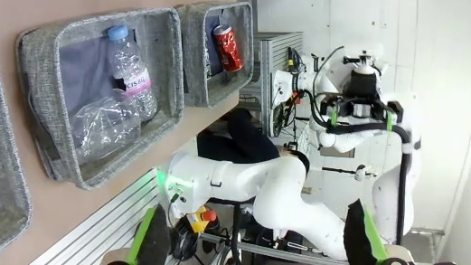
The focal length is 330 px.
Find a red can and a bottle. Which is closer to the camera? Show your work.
Red can: at (227, 49), depth ~ 85.3 cm
Bottle: at (128, 71), depth ~ 50.3 cm
Compare the depths: 50.3 < 85.3
Closer: bottle
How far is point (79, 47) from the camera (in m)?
0.444
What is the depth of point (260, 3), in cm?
355.3
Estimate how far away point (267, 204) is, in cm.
82.1
